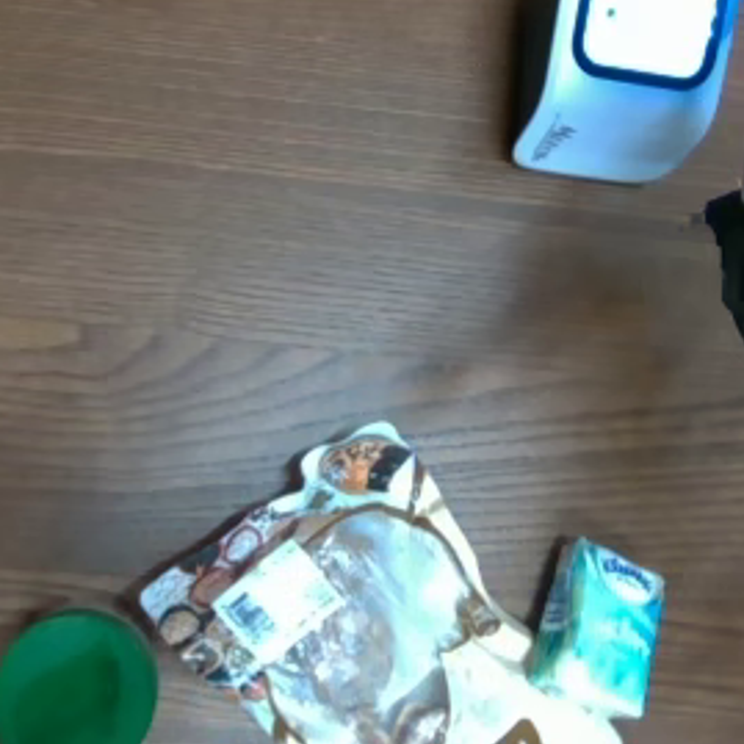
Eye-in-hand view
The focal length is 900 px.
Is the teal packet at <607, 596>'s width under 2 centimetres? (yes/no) no
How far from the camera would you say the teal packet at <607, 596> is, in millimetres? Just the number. 435
